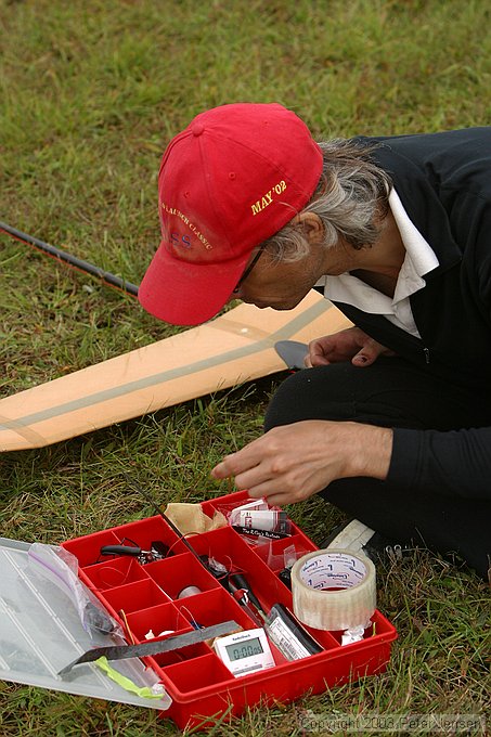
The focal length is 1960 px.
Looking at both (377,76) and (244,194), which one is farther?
(377,76)

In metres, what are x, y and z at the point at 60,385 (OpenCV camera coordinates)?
(-0.58, 0.05, 6.12)

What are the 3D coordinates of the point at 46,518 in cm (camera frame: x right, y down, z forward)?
(-55, 42, 545)

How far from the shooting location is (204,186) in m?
3.93

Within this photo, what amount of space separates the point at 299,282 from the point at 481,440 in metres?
0.52

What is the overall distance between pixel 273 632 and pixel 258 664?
0.64ft

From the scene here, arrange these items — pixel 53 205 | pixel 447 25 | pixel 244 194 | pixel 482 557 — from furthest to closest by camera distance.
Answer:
pixel 447 25 > pixel 53 205 > pixel 482 557 > pixel 244 194

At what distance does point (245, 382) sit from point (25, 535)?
3.74 ft

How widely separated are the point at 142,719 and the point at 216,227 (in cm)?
106

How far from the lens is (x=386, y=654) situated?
434cm

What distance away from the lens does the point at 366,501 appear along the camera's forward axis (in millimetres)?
4944

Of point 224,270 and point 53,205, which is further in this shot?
point 53,205

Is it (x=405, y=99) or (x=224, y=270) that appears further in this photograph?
(x=405, y=99)

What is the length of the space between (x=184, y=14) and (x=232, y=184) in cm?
654

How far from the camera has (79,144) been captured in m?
8.77

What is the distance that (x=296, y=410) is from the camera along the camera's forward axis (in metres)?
5.20

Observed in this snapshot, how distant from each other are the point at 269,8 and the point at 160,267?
20.6 feet

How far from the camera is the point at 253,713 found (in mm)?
4113

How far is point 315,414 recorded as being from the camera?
5.13 m

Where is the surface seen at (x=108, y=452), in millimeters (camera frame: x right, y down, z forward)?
(-409, 252, 5879)

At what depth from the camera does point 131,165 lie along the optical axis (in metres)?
8.69

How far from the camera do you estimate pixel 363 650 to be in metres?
4.22

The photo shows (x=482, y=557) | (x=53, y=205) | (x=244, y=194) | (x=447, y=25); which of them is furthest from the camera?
(x=447, y=25)
